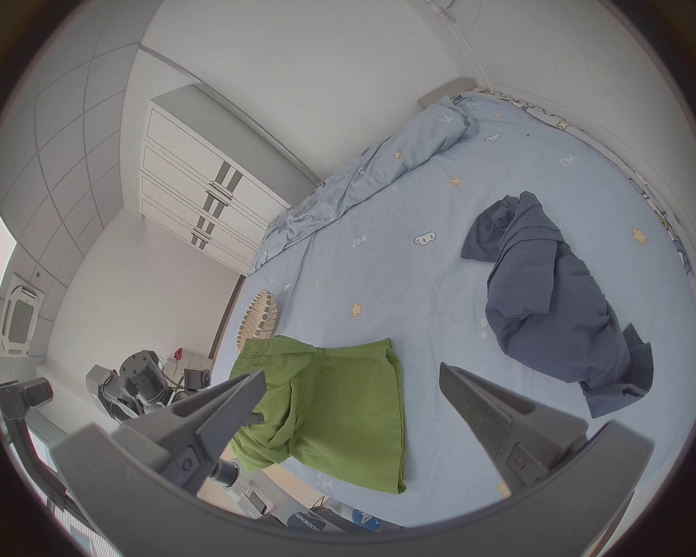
pixel (183,249) depth from viewpoint	283.5 cm
pixel (208,281) depth	309.3 cm
pixel (363,218) ↔ pixel (208,281) distance	366.0 cm
